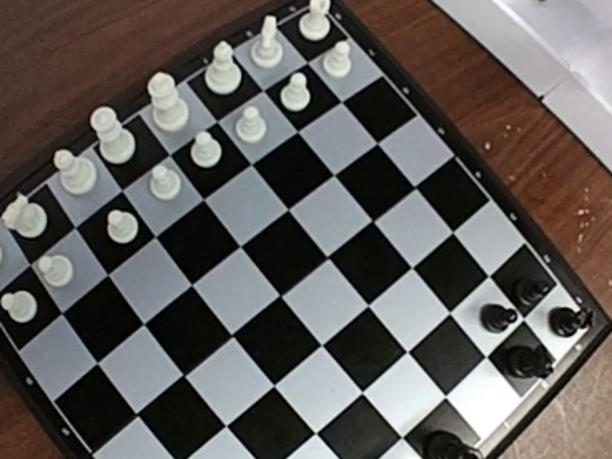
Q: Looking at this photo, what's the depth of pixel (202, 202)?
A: Around 11.4 inches.
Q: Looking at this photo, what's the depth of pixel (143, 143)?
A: Around 11.6 inches.
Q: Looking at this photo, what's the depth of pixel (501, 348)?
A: Around 11.2 inches.
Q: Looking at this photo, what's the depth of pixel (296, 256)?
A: Around 11.3 inches.
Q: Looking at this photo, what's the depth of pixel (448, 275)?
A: Around 11.5 inches.
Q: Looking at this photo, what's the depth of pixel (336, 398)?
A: Around 10.7 inches.
